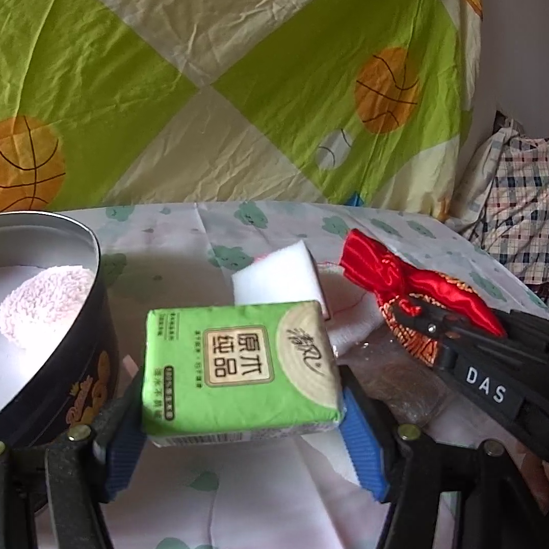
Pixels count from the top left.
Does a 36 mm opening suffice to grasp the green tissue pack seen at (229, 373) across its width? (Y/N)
N
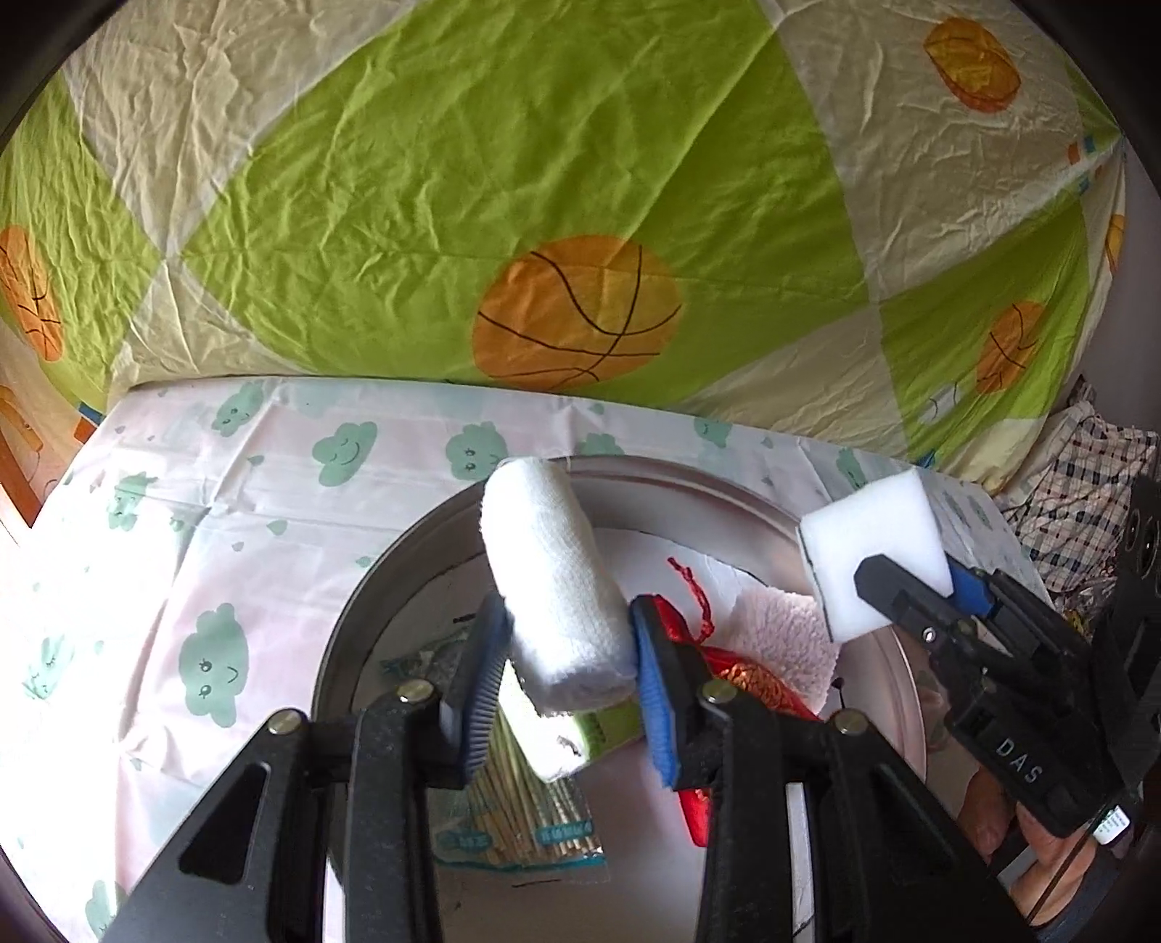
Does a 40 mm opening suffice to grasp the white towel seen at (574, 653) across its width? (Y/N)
Y
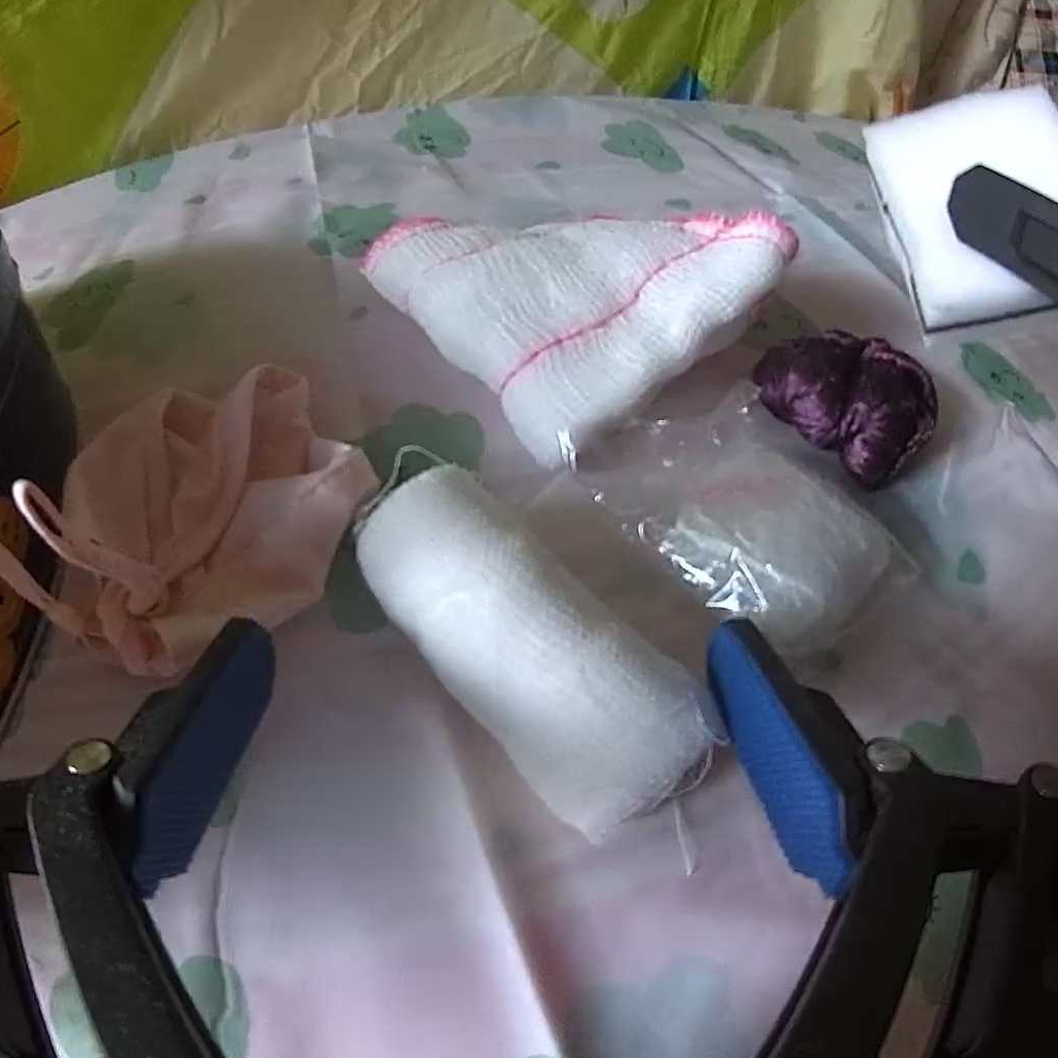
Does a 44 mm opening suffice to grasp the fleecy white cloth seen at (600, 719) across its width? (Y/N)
Y
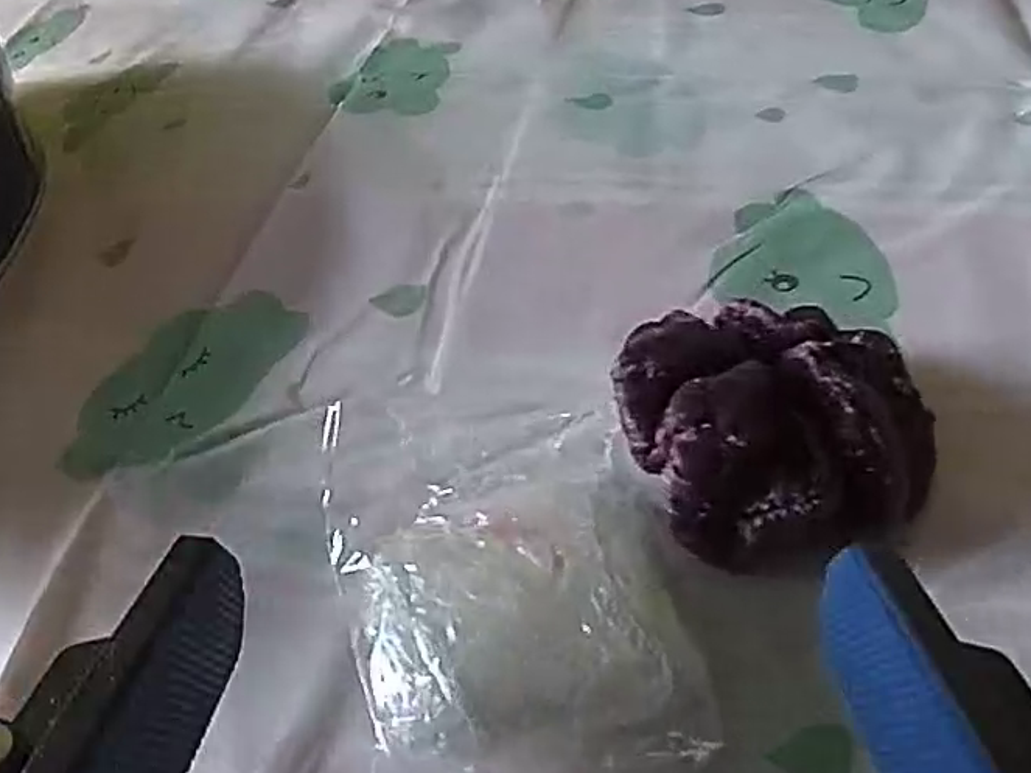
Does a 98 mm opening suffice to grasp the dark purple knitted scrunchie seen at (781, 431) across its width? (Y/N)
Y
